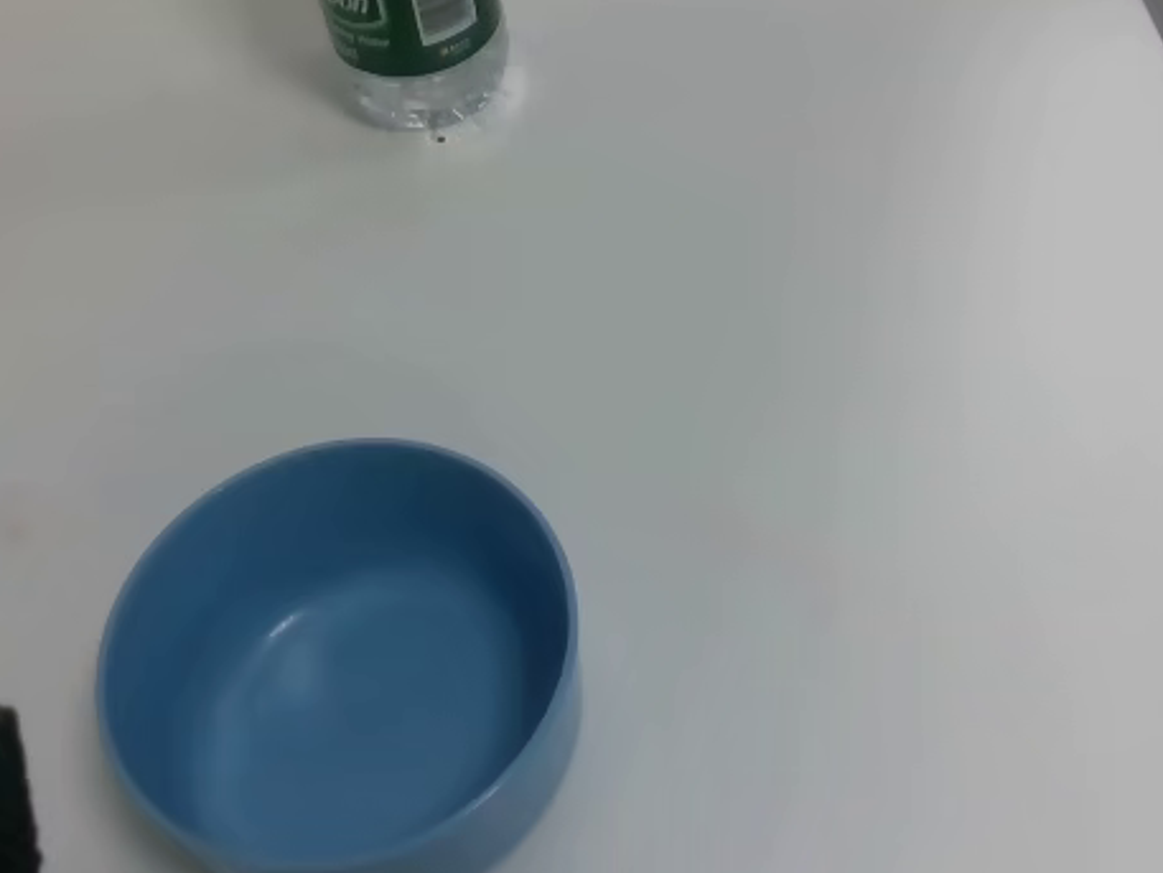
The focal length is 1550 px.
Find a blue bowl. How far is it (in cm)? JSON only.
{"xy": [342, 698], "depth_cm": 40.3}
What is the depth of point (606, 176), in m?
0.521
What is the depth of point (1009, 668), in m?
0.399
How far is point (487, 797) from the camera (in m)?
0.338
